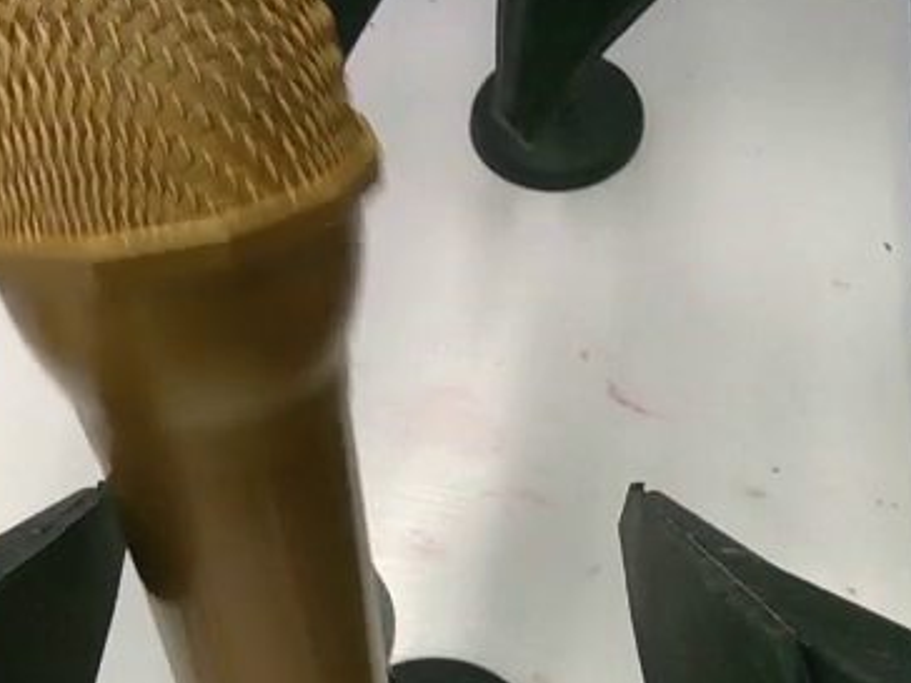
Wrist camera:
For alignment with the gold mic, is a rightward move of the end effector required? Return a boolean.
false
